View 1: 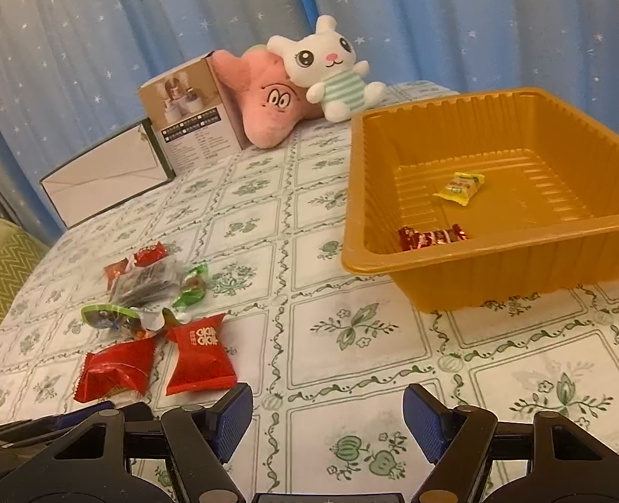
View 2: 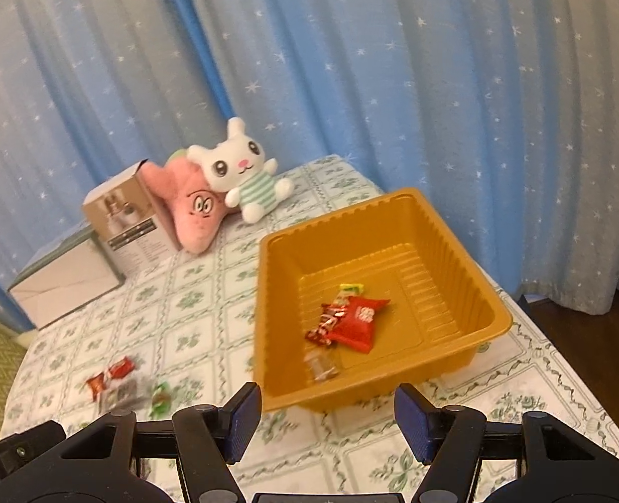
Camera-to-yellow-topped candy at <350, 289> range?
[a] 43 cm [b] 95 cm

a

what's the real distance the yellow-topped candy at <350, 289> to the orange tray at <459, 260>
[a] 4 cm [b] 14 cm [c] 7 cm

b

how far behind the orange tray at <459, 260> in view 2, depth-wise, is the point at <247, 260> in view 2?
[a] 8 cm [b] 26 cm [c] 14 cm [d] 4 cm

b

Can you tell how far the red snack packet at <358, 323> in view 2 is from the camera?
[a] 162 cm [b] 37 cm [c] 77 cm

b

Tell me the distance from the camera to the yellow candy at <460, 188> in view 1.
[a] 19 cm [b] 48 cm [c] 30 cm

c

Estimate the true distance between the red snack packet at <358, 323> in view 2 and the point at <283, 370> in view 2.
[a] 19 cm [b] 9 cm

b

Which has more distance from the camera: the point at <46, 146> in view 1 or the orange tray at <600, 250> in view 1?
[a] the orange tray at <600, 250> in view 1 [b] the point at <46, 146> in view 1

b

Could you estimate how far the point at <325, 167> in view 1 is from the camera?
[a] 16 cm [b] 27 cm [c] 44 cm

c

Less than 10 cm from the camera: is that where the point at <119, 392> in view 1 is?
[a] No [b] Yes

a

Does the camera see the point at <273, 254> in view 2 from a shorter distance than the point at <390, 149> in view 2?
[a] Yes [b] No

a

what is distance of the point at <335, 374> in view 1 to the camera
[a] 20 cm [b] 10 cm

a

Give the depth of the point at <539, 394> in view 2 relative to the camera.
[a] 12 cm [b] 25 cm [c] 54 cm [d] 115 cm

b

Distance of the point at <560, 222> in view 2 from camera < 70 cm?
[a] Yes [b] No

b

